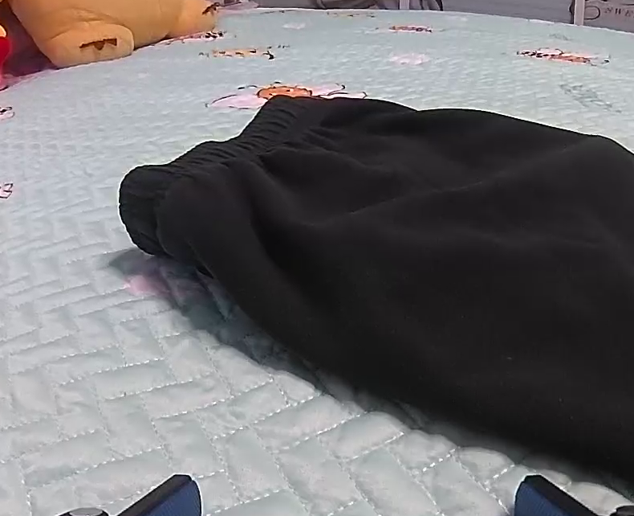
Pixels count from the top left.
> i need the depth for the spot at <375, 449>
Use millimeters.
Roughly 168 millimetres.
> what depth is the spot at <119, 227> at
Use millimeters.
315 millimetres, roughly.
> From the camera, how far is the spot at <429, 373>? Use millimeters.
Estimated at 178 millimetres.
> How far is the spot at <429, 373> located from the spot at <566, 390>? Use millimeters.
Estimated: 43 millimetres.
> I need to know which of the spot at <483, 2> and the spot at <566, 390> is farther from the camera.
The spot at <483, 2> is farther.
